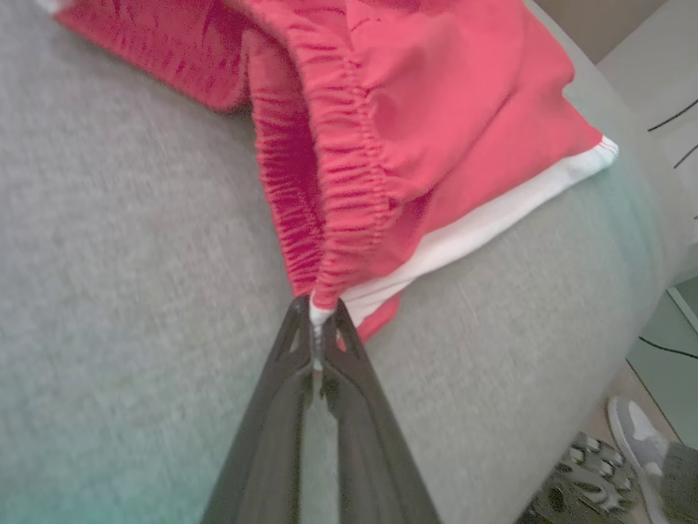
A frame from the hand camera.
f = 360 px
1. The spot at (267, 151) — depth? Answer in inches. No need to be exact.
roughly 4in
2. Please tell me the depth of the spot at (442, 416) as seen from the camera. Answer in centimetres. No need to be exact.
roughly 13cm
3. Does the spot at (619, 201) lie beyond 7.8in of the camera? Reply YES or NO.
YES
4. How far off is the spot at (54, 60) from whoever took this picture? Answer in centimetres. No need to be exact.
roughly 10cm
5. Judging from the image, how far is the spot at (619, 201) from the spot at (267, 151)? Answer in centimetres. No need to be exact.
roughly 29cm
